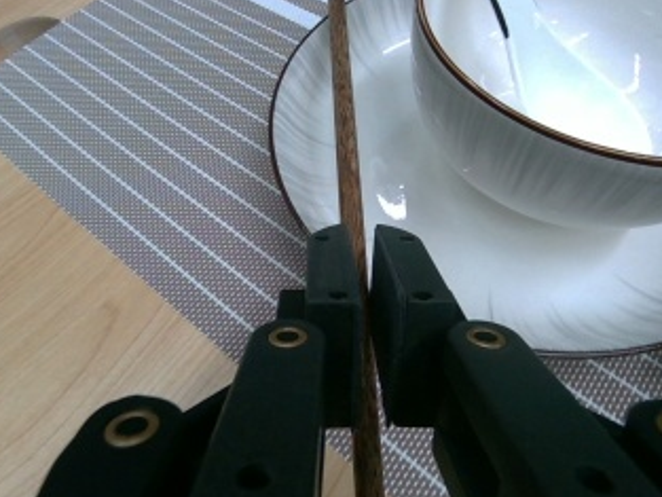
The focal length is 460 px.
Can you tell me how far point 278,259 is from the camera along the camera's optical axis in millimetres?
178

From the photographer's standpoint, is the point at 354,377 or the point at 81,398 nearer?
the point at 354,377

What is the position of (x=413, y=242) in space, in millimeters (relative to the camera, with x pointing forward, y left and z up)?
(100, -18, 1)

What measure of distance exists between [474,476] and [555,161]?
78mm

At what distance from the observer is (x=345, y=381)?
8.1cm

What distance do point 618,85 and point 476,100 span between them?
7.6cm

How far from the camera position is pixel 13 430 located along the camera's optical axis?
152mm

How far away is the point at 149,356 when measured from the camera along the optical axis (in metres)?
0.163

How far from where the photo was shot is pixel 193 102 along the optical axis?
0.722 ft

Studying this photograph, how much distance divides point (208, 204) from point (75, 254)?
5.8 centimetres

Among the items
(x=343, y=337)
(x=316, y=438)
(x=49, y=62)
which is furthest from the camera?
(x=49, y=62)

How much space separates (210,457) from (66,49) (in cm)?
26.8

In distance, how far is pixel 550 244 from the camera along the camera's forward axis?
16.7cm

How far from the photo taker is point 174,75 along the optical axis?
23.0 centimetres

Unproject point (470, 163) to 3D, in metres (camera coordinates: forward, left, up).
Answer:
(0.136, -0.041, 0.025)

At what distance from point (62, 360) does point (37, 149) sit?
0.356 ft

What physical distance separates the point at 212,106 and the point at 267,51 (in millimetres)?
44

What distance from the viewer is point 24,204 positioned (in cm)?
19.7

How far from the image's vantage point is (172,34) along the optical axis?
0.804 ft

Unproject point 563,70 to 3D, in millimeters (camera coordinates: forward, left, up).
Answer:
(159, -80, 61)

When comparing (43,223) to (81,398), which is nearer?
(81,398)

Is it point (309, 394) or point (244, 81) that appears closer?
point (309, 394)

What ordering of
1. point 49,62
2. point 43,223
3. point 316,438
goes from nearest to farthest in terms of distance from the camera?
point 316,438
point 43,223
point 49,62
